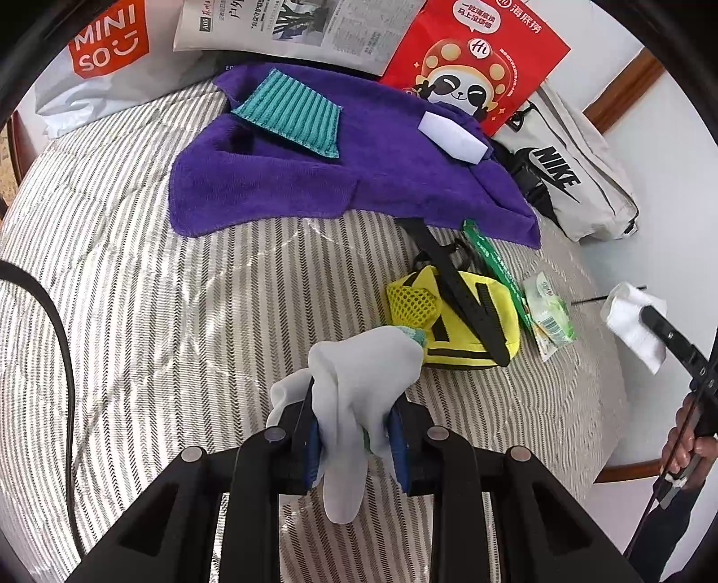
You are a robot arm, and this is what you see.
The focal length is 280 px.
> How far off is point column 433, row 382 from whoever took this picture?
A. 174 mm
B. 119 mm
A.
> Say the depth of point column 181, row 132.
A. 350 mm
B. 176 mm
B.
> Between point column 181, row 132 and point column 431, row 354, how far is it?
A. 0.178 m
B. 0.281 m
B.
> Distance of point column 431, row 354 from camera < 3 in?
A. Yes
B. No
B.
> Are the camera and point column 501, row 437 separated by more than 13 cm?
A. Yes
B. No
A.
